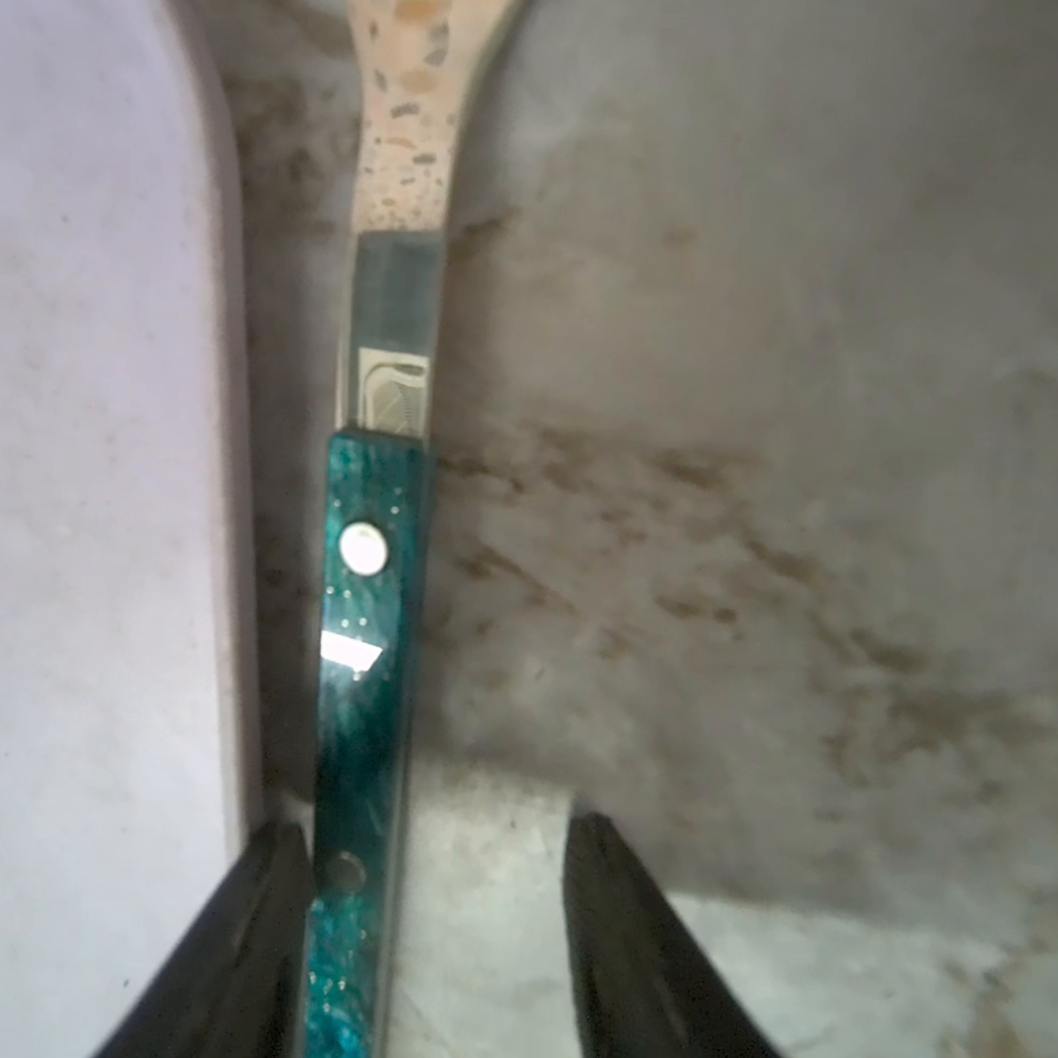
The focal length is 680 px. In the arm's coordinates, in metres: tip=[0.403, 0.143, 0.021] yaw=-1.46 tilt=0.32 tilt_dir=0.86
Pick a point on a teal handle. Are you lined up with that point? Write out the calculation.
Teal handle: at (369, 664)
Where the gripper would land: (451, 828)
Error right in the picture: about -0.010 m
Error up in the picture: about 0.027 m
Picture right, in the arm's axes = (cos(yaw), sin(yaw)) = (cos(-1.46), sin(-1.46)) = (0.111, -0.994)
Picture up, in the arm's axes = (-sin(yaw), cos(yaw)) = (0.994, 0.111)
Move = error right * picture right + error up * picture up = -0.010 * (0.111, -0.994) + 0.027 * (0.994, 0.111) = (0.026, 0.013) m
Target = tip + move = (0.403, 0.143) + (0.026, 0.013) = (0.429, 0.156) m
Length of the move = sqrt(0.026^2 + 0.013^2) = 0.029 m
Lined up (within 0.02 m)? 0.029 >= 0.02, so no
